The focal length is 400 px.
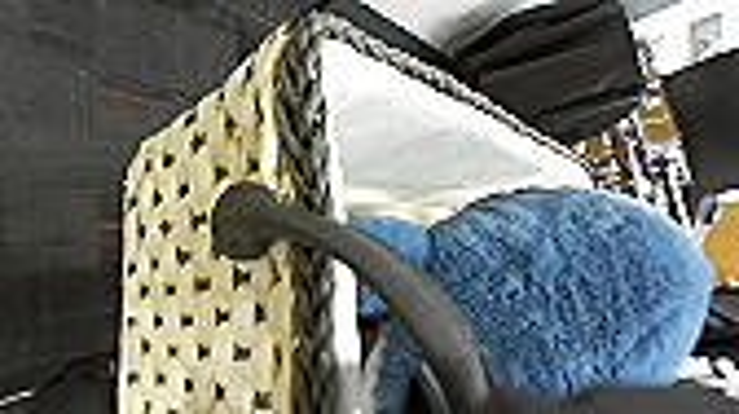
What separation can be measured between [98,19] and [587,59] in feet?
4.795

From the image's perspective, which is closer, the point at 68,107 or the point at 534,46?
the point at 68,107

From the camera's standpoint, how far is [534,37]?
1.437m

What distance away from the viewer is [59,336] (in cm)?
76.6

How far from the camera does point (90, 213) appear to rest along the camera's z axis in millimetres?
852

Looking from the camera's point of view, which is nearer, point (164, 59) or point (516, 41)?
point (164, 59)

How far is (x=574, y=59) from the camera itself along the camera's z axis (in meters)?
1.356

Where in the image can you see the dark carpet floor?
[68,134]

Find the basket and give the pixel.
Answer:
(208,275)

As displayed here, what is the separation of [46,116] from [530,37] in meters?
1.493

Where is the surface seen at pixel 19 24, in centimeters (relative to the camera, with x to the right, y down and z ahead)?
(-72.6, -40.9, 82.5)

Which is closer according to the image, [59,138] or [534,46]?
[59,138]

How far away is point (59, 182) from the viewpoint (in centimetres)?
82.1

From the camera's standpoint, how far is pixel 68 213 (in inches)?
32.31

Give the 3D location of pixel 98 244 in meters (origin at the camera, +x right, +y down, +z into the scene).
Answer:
(-0.577, 0.057, 0.854)

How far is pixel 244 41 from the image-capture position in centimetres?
127.5

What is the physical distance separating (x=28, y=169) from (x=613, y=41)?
1649 millimetres

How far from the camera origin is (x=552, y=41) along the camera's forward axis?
1402 millimetres

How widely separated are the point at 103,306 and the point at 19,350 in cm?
15.0
